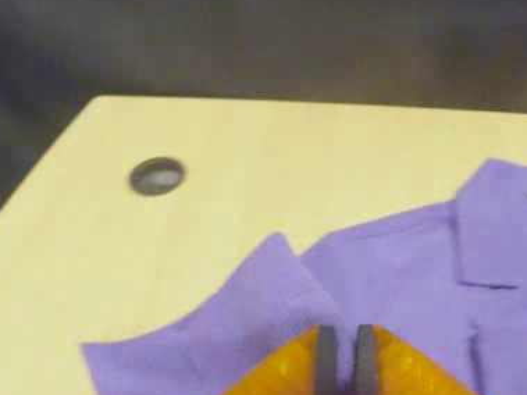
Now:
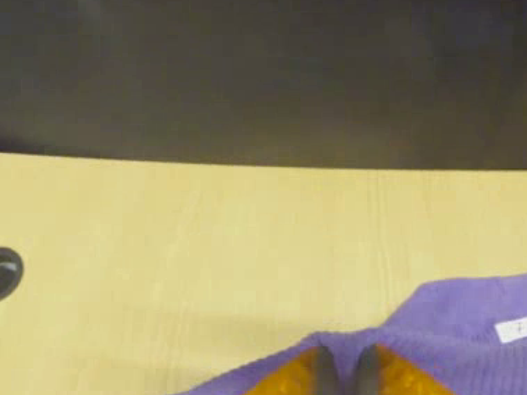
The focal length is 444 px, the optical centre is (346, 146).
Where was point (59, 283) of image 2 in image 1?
[219, 180]
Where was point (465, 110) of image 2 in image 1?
[502, 67]
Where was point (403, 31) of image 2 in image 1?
[464, 12]
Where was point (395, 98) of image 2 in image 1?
[457, 57]
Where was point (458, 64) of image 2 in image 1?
[498, 35]
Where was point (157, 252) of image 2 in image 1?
[301, 150]
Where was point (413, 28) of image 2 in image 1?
[470, 10]
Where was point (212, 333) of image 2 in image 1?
[352, 192]
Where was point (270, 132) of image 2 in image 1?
[368, 80]
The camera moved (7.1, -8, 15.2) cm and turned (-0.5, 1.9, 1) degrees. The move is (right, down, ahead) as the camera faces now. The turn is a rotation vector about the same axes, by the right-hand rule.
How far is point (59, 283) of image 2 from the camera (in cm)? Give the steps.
In image 1: (219, 180)
Lens distortion: too large to triangulate
Estimated depth ≈ 24.0 cm
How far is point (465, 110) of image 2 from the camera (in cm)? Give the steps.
In image 1: (502, 67)
Lens distortion: too large to triangulate
Estimated depth ≈ 34.9 cm
